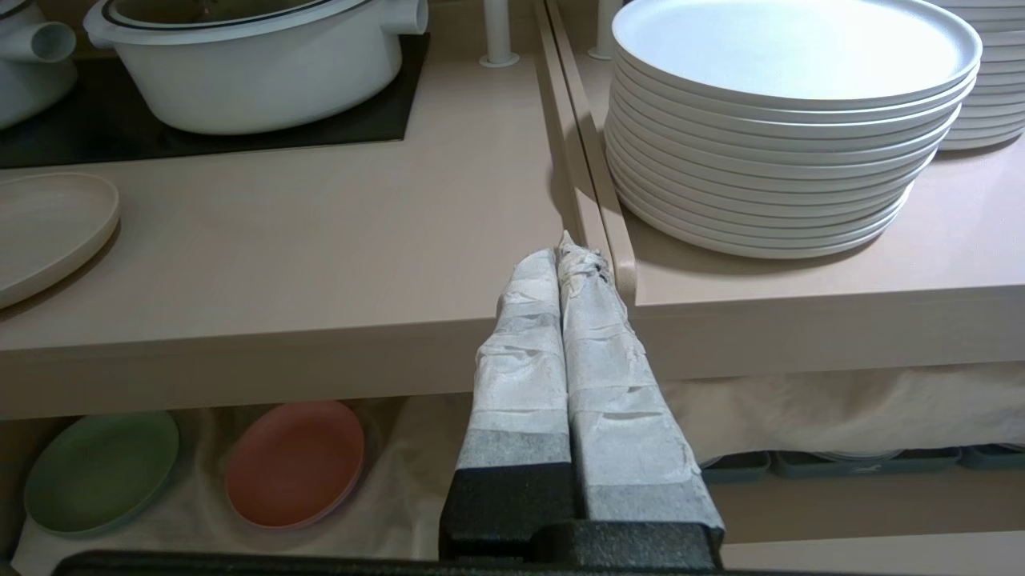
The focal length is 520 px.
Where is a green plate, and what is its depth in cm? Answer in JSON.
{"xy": [101, 471], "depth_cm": 72.6}
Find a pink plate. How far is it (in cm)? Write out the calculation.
Pixel: (295, 464)
Endpoints: (229, 464), (362, 464)
Size in the image = 362 - 229 = 133 px
True size ~ 18.8 cm
Depth = focal length * true size / size in the image = 520 * 18.8 / 133 = 73.5 cm
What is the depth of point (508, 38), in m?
0.650
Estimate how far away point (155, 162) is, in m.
0.532
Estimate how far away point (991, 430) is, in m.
0.648
